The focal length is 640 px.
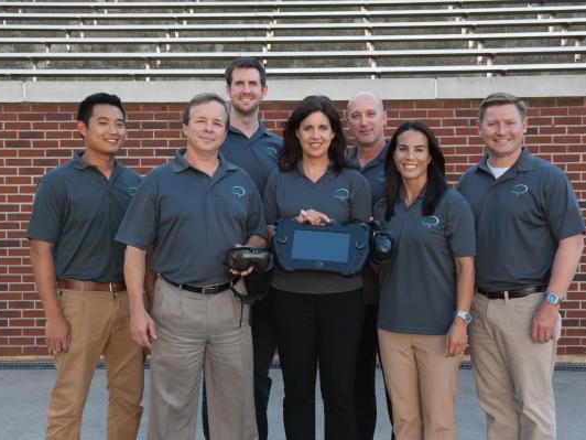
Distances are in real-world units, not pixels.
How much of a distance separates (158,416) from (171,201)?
3.36ft

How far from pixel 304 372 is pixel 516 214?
1.26m

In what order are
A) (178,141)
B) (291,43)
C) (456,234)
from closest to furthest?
(456,234) → (178,141) → (291,43)

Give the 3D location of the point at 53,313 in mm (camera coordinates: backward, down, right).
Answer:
(-3106, 452, -1156)

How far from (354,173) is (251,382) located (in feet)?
3.76

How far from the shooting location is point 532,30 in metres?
6.74

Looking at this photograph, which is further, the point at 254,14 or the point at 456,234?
the point at 254,14

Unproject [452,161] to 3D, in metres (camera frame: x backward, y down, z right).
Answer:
(-5.43, -0.49, 1.35)

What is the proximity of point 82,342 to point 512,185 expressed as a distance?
2227 mm

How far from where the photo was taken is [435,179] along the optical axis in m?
3.13

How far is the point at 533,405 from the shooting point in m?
3.01

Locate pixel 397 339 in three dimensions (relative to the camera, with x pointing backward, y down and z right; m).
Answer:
(-3.06, 0.57, 0.50)

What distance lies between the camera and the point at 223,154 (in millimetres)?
3529

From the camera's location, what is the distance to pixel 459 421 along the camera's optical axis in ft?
13.7

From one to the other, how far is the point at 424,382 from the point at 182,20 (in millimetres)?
5549

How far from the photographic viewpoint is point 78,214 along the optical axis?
3126mm

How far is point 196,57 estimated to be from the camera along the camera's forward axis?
6.34 metres

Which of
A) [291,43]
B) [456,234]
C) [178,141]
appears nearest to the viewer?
[456,234]

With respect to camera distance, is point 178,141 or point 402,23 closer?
point 178,141

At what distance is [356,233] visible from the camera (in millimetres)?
2931

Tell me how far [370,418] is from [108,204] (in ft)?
5.98

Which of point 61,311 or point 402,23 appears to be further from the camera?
point 402,23

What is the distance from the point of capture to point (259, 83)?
11.7ft
